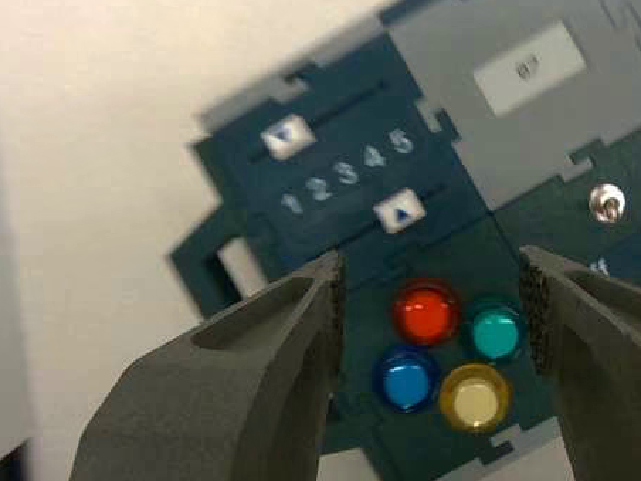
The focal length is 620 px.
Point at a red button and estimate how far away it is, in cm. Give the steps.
Position in the image: (426, 312)
Edge pixels: (393, 314), (457, 314)
Apparent size = 457 - 393 = 64 px
Actual size: about 3.0 cm
Distance = focal length * actual size / apparent size = 620 * 3.0 / 64 = 29.1 cm
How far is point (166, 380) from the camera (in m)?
0.078
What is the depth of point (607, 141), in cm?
29.0
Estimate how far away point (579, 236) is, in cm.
29.1
